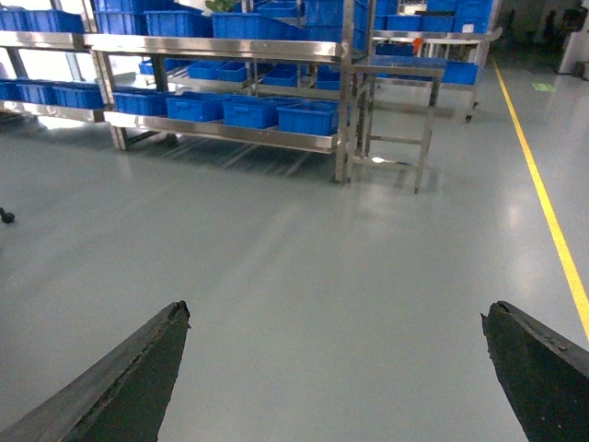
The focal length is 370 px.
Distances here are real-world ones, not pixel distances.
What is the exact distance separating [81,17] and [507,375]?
3.436 m

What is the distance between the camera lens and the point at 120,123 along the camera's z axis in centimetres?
283.3

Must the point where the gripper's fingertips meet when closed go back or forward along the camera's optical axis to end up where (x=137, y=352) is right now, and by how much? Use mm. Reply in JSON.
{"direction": "back", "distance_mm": 24}

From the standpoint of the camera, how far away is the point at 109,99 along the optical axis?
2.884m

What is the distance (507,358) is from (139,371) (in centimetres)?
8.4

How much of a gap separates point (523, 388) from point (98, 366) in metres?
0.093

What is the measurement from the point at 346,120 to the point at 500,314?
2.381m

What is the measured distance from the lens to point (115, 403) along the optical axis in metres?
0.068

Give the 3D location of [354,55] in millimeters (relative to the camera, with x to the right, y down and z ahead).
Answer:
(341, -1096, 2329)

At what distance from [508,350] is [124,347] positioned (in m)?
0.089

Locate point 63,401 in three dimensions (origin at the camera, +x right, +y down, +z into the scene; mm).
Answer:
(-42, 31, 65)

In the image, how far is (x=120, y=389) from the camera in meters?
0.069

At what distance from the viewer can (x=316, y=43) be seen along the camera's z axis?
6.719ft

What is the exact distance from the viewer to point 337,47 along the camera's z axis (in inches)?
80.35

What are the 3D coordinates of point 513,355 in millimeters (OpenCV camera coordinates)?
(50, 30, 87)

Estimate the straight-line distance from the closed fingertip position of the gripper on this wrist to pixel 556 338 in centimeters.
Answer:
5.3

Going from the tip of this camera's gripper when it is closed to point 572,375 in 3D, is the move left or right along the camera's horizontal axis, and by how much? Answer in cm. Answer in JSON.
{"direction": "right", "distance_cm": 4.4}

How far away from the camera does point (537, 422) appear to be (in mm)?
81

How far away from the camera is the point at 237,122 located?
100.26 inches

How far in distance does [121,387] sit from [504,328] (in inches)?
3.40

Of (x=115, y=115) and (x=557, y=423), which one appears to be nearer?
(x=557, y=423)

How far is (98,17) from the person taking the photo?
2.522m

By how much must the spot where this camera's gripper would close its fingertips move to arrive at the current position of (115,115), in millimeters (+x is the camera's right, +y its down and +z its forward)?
(-1423, -890, 2712)
